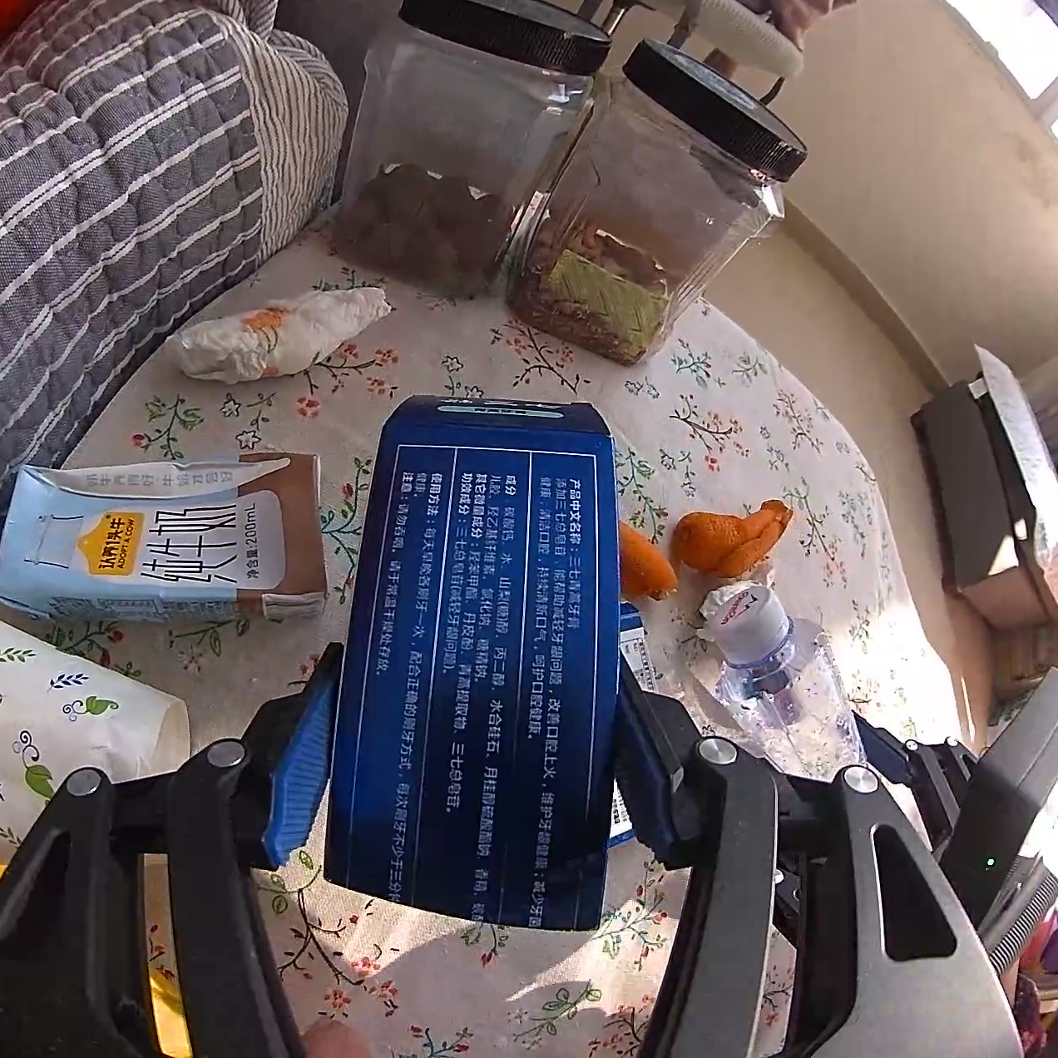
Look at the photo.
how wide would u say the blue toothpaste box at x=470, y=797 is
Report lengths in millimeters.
55
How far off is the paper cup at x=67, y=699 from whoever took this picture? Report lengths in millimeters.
105
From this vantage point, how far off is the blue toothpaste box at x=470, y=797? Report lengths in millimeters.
90
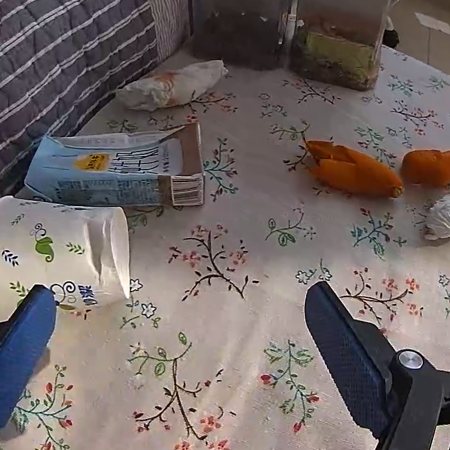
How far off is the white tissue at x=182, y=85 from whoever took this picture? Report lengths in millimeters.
285
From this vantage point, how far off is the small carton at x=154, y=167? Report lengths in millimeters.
229
